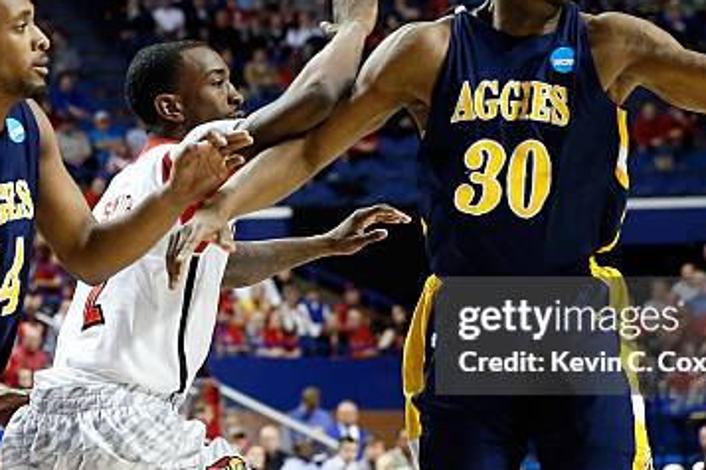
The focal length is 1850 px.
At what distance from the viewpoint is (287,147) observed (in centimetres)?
497

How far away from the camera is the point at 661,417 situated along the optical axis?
44.4ft

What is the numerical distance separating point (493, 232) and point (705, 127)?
14.2m

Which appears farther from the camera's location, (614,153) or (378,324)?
(378,324)

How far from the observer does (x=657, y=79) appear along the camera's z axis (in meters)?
5.05

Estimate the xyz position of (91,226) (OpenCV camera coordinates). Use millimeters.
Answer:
(-639, -22, 4511)

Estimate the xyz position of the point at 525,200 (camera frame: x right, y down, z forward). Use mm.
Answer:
(454, -91, 4873)

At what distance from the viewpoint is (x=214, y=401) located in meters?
12.8

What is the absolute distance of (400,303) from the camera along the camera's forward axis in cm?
1915

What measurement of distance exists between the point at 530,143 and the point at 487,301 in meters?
0.48

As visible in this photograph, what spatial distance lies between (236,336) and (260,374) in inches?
18.4

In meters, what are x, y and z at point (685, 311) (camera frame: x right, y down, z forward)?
(2.50, 0.57, 13.95)

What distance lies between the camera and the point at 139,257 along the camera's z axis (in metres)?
4.43

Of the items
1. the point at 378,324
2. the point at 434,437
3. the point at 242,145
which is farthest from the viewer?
the point at 378,324

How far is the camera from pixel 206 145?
4.16 metres

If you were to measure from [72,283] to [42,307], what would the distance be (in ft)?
3.06

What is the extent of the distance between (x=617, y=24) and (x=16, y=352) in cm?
839

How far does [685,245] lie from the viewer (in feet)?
58.6

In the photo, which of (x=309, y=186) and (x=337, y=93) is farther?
(x=309, y=186)

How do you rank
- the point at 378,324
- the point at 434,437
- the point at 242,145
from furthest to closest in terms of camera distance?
1. the point at 378,324
2. the point at 434,437
3. the point at 242,145

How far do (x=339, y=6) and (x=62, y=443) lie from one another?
1.45 metres

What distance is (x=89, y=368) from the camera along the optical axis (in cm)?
474

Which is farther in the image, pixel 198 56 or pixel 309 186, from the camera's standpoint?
pixel 309 186
